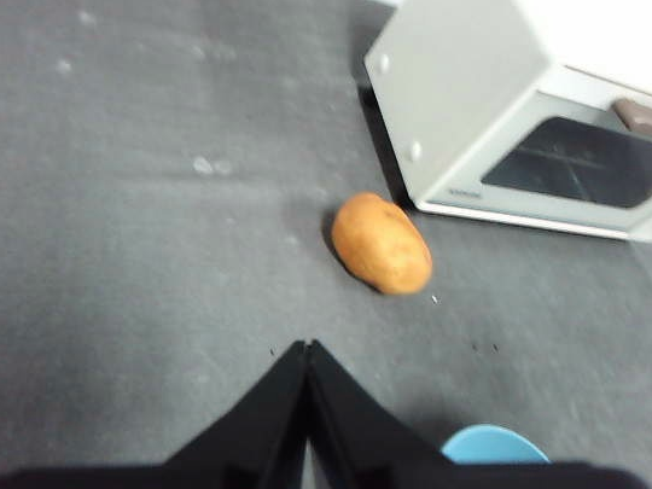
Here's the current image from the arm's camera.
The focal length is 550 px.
The straight-line distance between the gripper tips and the orange-brown potato is 31.1 centimetres.
